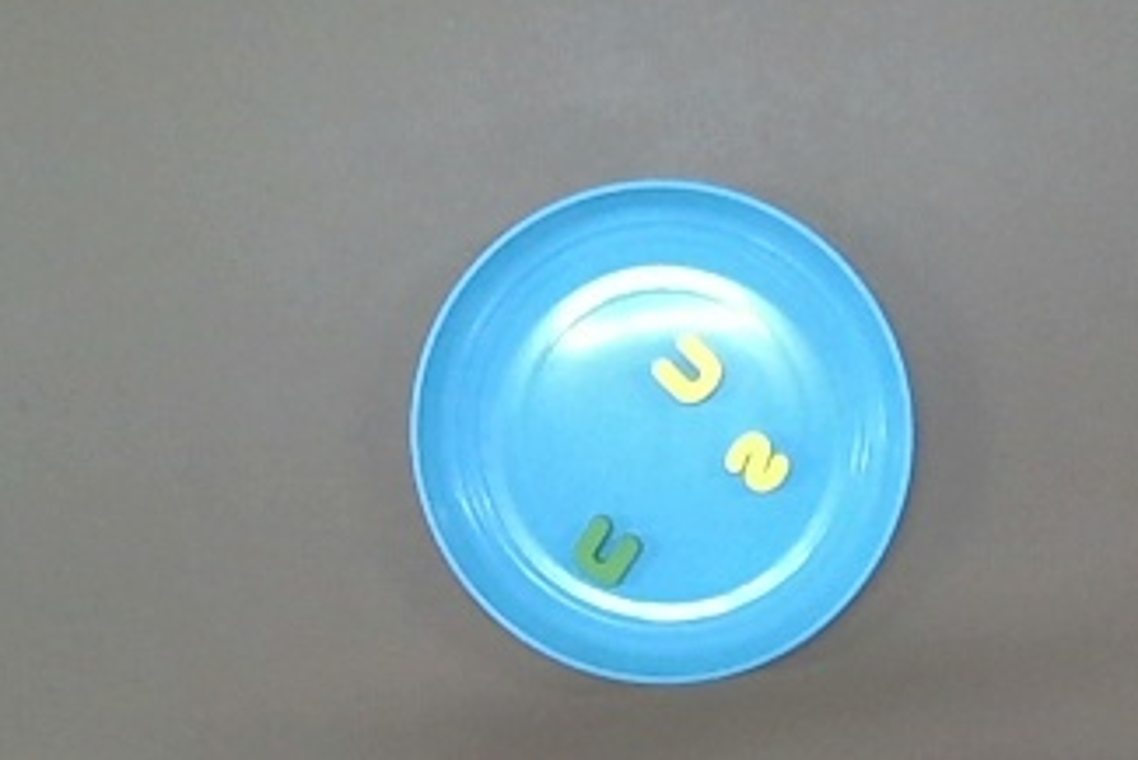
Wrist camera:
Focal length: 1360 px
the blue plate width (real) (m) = 0.20
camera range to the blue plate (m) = 0.55
